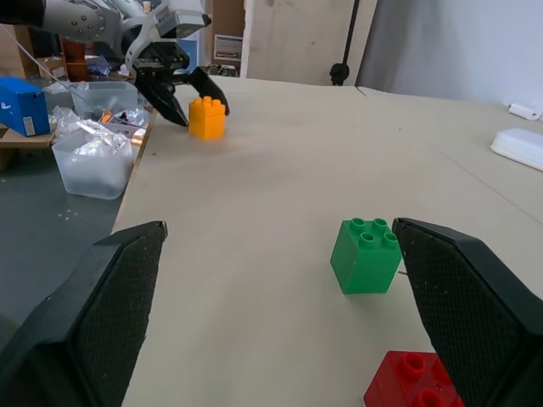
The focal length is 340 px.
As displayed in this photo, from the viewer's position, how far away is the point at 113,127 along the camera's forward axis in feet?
4.27

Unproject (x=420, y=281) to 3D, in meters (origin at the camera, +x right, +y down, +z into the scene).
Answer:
(0.040, 0.021, 0.088)

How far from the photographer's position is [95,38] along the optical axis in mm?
402

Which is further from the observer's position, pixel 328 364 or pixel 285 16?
pixel 285 16

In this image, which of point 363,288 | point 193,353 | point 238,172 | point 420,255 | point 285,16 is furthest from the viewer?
point 285,16

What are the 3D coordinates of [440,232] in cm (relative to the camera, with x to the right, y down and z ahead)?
(4.3, 0.8, 8.2)

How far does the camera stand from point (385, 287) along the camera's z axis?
0.735 feet

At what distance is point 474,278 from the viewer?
6.7 cm

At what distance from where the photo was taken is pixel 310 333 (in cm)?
19.1

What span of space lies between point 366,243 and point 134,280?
6.22 inches

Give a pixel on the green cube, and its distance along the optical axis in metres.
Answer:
[366,253], 0.206 metres

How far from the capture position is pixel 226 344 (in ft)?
0.58

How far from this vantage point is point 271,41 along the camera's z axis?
43.22 inches

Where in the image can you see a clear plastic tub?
(93,161)

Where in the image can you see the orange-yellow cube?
[208,117]

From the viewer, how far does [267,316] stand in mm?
198

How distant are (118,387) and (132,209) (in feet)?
0.73

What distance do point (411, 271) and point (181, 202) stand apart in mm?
231

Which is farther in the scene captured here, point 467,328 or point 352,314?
point 352,314

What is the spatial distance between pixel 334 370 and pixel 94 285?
0.483ft

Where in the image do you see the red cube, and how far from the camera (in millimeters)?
(415,381), 134 millimeters
